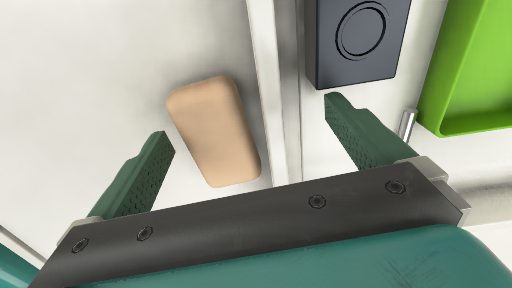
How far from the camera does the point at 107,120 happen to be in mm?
172

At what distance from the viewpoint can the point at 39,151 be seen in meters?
0.18

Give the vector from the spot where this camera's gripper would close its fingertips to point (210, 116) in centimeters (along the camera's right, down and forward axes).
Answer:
(-2.3, -0.5, -0.8)

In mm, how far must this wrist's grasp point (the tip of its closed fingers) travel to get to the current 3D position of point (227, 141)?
18

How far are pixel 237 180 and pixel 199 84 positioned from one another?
81 millimetres

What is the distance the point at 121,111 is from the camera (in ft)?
0.55

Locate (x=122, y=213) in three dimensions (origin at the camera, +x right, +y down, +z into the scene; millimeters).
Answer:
(-60, 31, 97)

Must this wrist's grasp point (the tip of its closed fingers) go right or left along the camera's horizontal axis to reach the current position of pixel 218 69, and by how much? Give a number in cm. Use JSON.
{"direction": "left", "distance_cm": 1.9}

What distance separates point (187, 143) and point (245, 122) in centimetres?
4.5

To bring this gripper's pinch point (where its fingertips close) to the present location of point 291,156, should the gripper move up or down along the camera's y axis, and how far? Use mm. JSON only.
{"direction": "down", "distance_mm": 25}

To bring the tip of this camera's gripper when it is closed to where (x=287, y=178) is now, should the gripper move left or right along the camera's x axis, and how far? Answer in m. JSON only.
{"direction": "right", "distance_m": 0.031}

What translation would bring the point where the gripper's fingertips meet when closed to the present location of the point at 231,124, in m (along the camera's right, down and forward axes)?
(-0.009, 0.000, -0.003)

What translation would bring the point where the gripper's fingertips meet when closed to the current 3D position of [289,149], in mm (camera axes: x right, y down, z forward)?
(38, 19, 46)

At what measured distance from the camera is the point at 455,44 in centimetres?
13.5

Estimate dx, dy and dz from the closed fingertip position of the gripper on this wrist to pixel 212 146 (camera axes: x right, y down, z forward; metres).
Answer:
(-0.024, 0.015, 0.006)

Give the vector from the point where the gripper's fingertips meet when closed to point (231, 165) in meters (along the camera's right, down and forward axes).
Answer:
(-0.011, 0.030, 0.017)

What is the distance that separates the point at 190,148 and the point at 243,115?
0.05 m

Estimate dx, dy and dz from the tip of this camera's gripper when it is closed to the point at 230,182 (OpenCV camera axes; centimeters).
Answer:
(-1.3, 4.6, 2.7)

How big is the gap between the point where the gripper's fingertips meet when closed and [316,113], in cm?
6.3

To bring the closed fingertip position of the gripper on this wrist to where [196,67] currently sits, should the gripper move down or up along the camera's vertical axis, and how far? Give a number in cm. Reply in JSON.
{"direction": "up", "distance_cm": 4.1}
